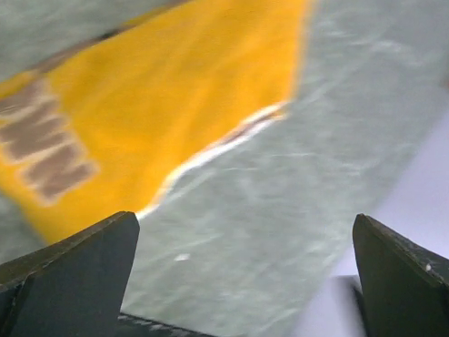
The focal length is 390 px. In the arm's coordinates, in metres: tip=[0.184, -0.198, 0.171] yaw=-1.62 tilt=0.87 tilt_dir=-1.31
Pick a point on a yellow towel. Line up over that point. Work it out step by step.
Yellow towel: pixel (85, 133)
Going straight down, the gripper lands at: (71, 108)
Offset right in the image ~ 0.003 m
Offset up in the image ~ -0.017 m
Image right, in the arm's axes = (cos(yaw), sin(yaw)) = (cos(-1.62), sin(-1.62)) = (-0.049, -0.999)
Image up, in the arm's axes = (-sin(yaw), cos(yaw)) = (0.999, -0.049)
Move = offset right * image right + offset up * image up = 0.003 * (-0.049, -0.999) + (-0.017) * (0.999, -0.049) = (-0.017, -0.002) m
Target = tip + move = (0.184, -0.198) + (-0.017, -0.002) = (0.167, -0.200) m
Length of the move = sqrt((-0.017)**2 + (-0.002)**2) = 0.017 m
Lined up already (within 0.02 m)? 0.017 < 0.02, so yes
